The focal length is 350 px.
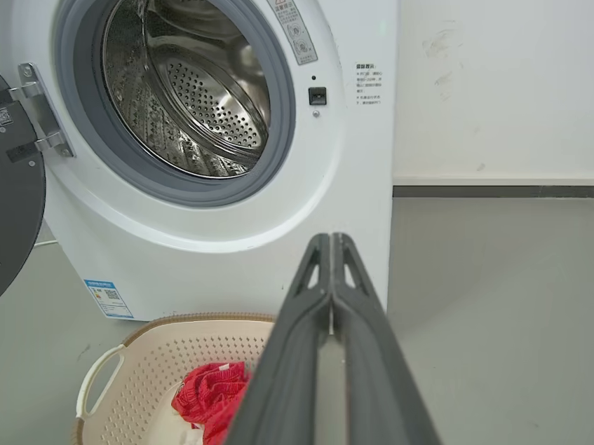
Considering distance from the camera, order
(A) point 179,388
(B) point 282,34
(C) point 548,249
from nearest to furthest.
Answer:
1. (B) point 282,34
2. (A) point 179,388
3. (C) point 548,249

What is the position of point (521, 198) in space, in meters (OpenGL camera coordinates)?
(0.719, 0.078, -1.054)

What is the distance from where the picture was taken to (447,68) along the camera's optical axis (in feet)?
2.966

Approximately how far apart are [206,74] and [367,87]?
560 mm

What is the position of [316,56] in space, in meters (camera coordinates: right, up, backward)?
(0.024, 0.202, -0.419)

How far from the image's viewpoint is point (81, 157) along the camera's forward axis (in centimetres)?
58.0

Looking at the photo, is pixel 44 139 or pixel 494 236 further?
pixel 494 236

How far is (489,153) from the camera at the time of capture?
100.3 cm

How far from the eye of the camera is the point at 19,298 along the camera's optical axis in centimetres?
95.8

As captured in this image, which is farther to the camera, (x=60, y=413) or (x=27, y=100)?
(x=60, y=413)

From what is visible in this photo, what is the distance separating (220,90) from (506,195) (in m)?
0.915

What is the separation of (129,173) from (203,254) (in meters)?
0.178

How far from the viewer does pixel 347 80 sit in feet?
1.347

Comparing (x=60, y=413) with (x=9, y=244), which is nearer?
(x=9, y=244)

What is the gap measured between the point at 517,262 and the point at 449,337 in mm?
313

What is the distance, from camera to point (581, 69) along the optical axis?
835 millimetres

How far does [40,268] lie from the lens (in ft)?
3.479

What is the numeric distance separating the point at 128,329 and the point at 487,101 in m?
1.084

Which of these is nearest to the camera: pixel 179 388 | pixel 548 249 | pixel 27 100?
pixel 27 100

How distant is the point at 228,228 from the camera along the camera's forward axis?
596 millimetres

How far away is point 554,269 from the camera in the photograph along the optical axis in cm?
78.7

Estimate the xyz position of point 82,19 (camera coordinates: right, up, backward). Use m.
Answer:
(-0.277, 0.262, -0.461)

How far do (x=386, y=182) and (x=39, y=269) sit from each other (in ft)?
3.520
